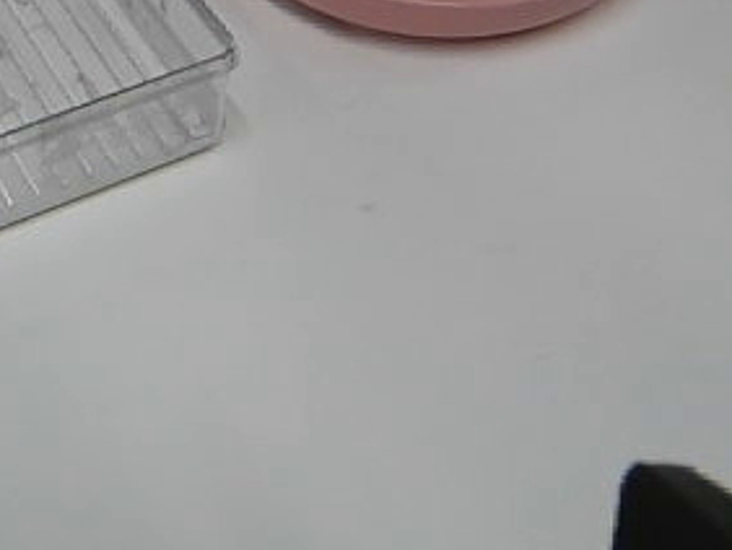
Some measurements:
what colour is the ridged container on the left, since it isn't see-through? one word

clear

Could you work out the distance between the spot at 354,284 and the tray at 6,22 in centimetres? Digits only.

20.3

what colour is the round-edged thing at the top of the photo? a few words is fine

a dusty pink

What's the z-distance of the tray at 6,22 from the camera in centimetres? Digits only.

53.6

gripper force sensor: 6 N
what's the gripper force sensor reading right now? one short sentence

the gripper force sensor reads 6 N.

Determine whether the spot at 382,416 is located at a distance greater than 30 cm from the camera.

Yes

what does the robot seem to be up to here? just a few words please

unclear, maybe tabletop handling

How far away does the spot at 35,258 sit from the point where this was shot in centimetres? Digits only.

45.6

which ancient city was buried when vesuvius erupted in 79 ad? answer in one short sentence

pompeii was buried by that eruption, along with nearby towns like herculaneum.

